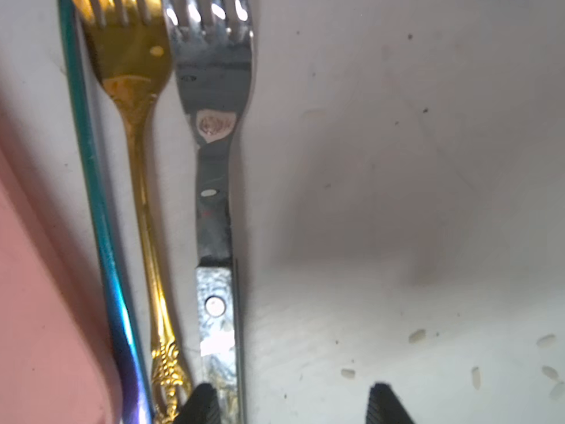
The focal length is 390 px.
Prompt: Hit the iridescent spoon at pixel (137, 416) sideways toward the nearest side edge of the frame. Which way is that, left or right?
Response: Left

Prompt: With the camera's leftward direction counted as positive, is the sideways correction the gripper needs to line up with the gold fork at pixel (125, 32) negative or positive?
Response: Positive

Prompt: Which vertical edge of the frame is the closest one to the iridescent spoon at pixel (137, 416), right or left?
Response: Left

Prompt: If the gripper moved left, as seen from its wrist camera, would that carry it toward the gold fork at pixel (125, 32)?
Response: Yes

